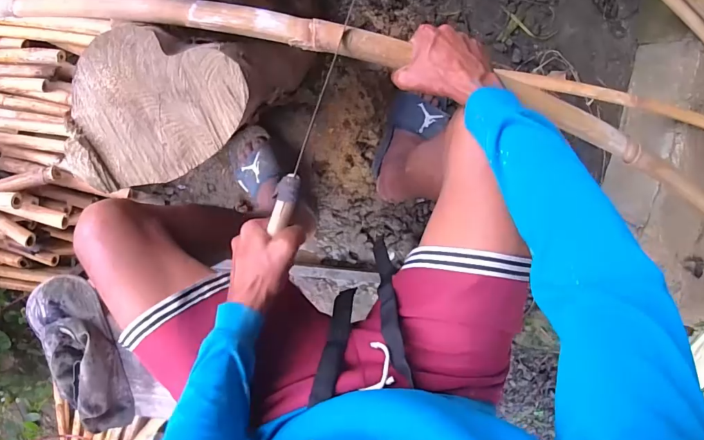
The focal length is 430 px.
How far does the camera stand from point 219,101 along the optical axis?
45.8cm

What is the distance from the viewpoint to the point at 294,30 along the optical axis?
1.461ft

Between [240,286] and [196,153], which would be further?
[196,153]

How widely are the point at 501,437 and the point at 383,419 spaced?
102mm

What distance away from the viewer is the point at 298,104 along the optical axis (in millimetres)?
875

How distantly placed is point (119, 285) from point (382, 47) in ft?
1.370

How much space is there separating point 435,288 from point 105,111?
439 mm

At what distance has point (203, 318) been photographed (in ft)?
1.526

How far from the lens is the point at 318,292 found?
3.292 ft

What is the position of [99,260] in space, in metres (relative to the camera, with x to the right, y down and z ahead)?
(-0.305, 0.043, 0.450)

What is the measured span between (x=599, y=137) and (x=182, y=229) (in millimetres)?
582

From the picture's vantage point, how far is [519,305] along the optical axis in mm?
458

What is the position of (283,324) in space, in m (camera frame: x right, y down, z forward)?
(-0.083, 0.129, 0.507)

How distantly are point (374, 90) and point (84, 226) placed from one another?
0.634 meters

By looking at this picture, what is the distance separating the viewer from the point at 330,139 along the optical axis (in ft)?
2.949

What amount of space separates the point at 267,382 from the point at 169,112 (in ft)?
1.106

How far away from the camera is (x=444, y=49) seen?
1.443 feet

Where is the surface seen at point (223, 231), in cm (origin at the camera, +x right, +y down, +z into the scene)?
(-19.1, 1.6, 61.5)

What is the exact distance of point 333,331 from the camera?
1.600 feet
